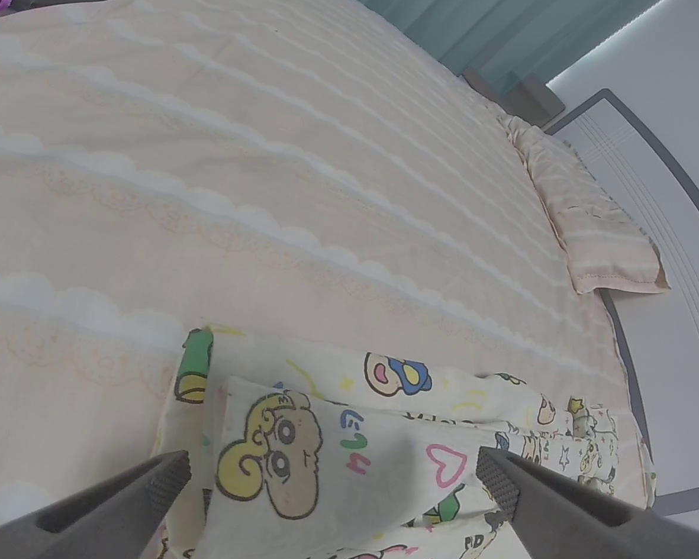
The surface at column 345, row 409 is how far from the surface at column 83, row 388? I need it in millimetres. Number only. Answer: 107
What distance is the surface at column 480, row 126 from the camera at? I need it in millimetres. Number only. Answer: 728
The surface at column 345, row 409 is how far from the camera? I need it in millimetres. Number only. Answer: 127
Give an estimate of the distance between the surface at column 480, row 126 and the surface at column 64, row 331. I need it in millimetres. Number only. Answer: 889
